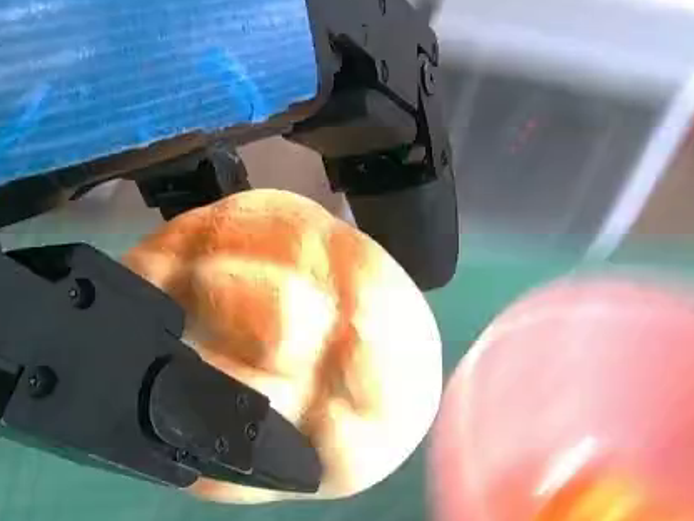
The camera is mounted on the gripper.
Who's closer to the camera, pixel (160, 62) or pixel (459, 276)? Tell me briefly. pixel (160, 62)
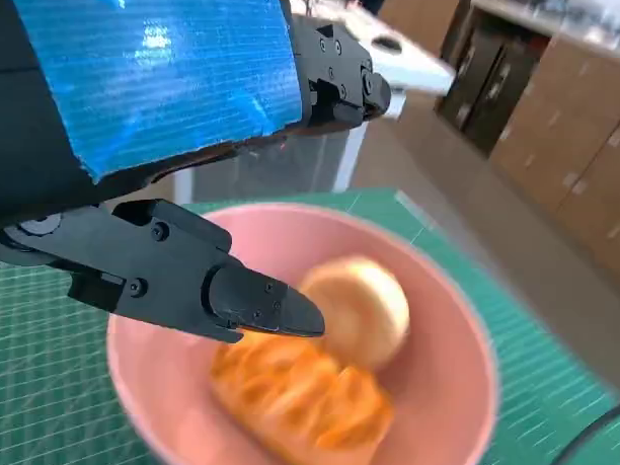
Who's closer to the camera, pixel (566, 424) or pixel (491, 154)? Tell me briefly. pixel (566, 424)
